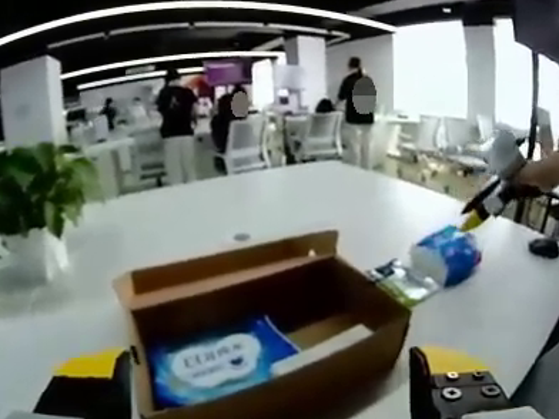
### The spot at column 397, row 262 or the spot at column 36, row 97, which one's closer? Reply in plain English.
I'd say the spot at column 397, row 262.

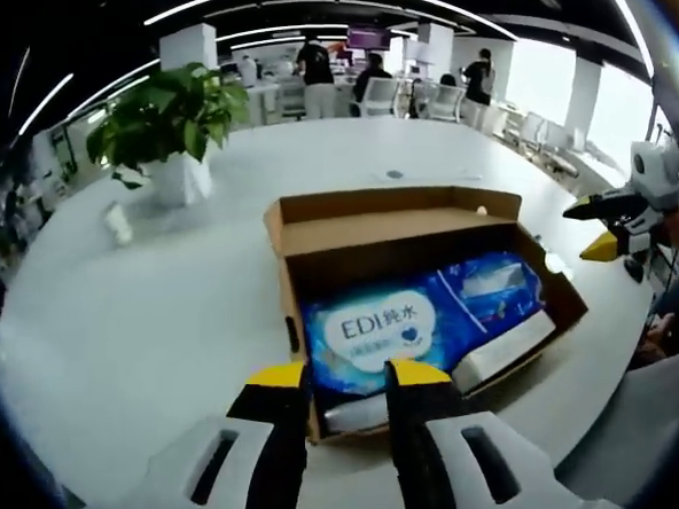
### The spot at column 447, row 102 or the spot at column 546, row 289, which one's closer? Reply in plain English.
I'd say the spot at column 546, row 289.

